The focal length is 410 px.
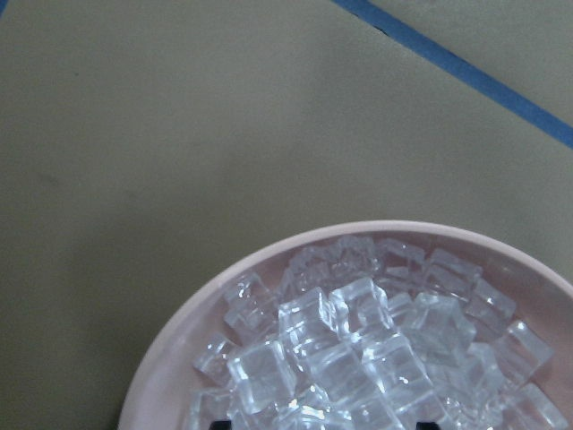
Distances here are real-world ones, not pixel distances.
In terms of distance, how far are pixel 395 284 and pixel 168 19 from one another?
0.18 m

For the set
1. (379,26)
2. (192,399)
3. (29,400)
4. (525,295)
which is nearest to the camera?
(525,295)

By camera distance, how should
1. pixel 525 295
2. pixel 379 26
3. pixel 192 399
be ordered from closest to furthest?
pixel 525 295
pixel 192 399
pixel 379 26

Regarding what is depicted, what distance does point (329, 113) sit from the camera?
0.762ft

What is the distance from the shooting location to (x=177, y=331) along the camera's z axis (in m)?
0.16

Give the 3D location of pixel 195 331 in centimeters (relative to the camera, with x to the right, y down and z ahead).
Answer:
(-4.2, 5.4, 19.0)

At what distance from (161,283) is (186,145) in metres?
0.08

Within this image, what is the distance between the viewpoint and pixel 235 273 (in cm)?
14.6

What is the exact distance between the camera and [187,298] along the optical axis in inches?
9.73

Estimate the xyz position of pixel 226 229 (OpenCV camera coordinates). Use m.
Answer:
(-0.035, 0.009, 0.241)

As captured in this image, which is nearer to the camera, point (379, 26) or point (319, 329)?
point (319, 329)

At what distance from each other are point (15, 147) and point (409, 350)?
239 mm

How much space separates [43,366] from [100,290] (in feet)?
0.21

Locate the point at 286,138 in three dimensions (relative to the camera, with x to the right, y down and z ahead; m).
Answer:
(-0.001, -0.043, 0.234)

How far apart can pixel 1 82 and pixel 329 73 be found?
0.606ft

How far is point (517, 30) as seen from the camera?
0.23 meters

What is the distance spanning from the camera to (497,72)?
22.8 cm

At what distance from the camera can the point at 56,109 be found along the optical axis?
9.22 inches

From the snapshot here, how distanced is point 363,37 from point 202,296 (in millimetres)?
166

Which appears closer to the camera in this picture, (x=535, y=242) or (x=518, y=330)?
(x=518, y=330)

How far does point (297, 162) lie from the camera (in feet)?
0.77

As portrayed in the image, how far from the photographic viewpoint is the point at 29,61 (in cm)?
23.1

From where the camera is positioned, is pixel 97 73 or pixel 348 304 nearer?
pixel 348 304
